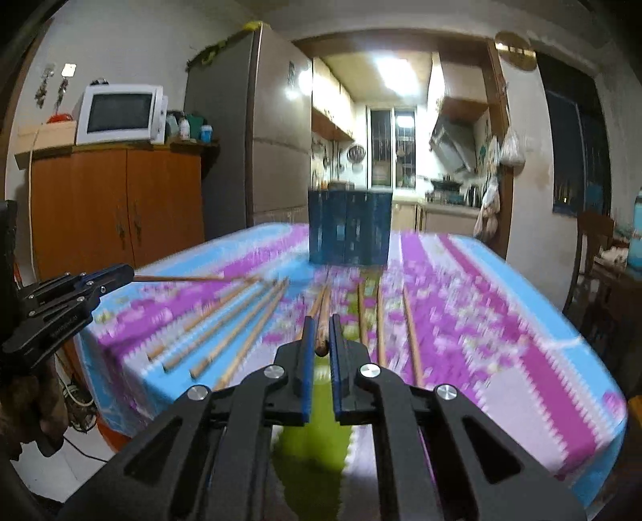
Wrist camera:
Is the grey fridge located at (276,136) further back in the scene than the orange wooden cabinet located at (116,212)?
yes
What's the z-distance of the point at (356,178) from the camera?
3.579 metres
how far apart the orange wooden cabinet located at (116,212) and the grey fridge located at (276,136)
0.832 metres
